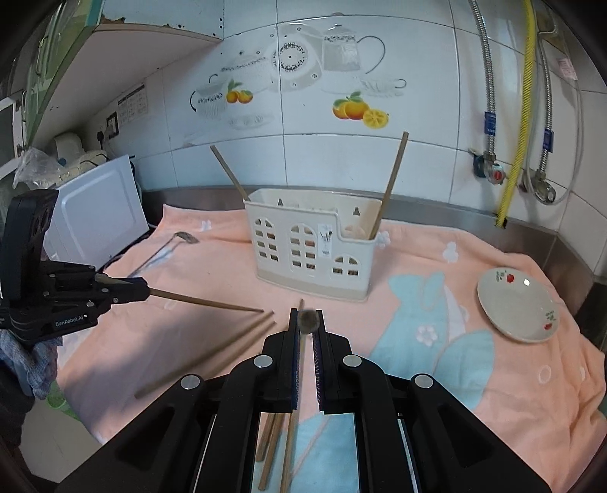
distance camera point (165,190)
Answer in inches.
22.3
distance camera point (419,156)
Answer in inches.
13.9
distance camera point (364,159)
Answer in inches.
15.5
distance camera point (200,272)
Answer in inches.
16.6
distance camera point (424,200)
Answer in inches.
15.4
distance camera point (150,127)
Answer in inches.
18.8
